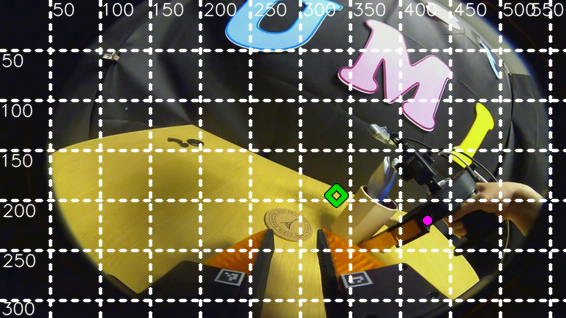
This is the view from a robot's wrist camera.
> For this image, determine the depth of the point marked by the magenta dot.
I'd estimate 14.9 cm.
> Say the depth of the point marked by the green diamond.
The depth is 47.7 cm.
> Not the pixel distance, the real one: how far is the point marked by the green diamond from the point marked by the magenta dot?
They're about 33.1 cm apart.
